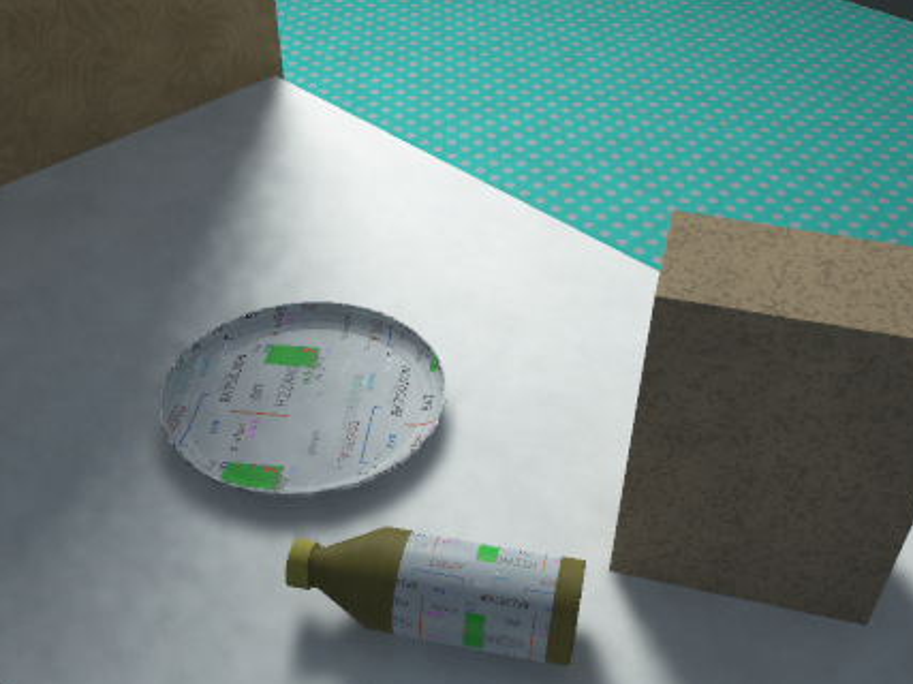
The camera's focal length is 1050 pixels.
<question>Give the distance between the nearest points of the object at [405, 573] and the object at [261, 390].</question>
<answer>5.9 centimetres</answer>
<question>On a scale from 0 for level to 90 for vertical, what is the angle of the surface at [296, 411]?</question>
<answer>0 degrees</answer>
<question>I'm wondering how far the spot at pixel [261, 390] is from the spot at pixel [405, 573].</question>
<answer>25.9 centimetres</answer>
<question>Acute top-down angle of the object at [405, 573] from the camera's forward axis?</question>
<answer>78 degrees</answer>
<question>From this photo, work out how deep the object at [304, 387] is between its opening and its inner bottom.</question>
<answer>1.4 centimetres</answer>
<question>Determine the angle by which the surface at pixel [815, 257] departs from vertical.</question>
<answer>90 degrees</answer>
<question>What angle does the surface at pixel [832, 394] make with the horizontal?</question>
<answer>90 degrees</answer>
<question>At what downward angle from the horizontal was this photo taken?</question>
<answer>40 degrees</answer>
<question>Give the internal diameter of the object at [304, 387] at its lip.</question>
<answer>21.2 centimetres</answer>
